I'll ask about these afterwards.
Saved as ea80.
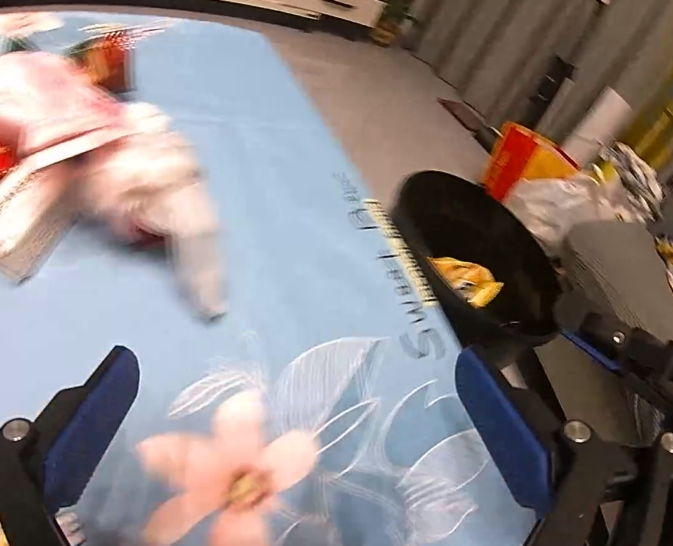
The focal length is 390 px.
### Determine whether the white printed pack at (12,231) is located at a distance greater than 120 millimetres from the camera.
yes

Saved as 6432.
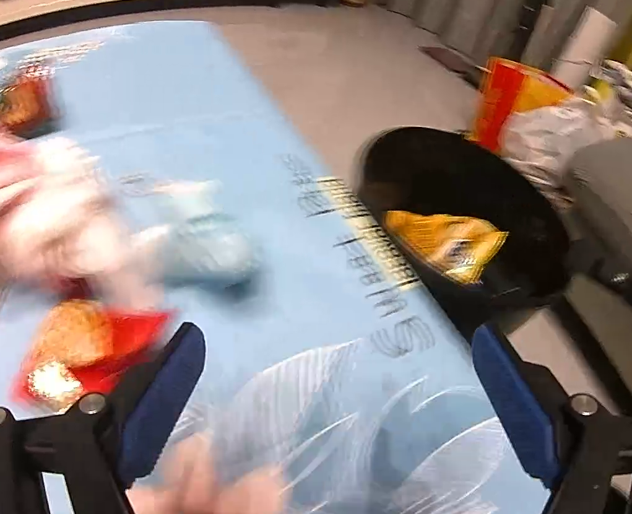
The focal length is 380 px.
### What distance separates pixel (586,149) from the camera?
624 millimetres

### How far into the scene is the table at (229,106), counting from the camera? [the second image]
325 millimetres

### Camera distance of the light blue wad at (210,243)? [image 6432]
184 millimetres

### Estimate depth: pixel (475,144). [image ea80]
1785 millimetres

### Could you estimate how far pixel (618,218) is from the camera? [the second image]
527 millimetres

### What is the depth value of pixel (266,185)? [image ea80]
294 millimetres

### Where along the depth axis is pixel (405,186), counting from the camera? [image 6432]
411 millimetres

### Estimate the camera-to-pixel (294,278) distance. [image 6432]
232 millimetres

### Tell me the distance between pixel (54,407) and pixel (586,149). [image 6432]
890 millimetres

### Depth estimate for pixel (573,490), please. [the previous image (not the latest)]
57 millimetres

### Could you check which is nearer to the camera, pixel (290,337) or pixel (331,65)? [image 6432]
pixel (290,337)

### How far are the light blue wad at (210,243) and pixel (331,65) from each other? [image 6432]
1412 millimetres

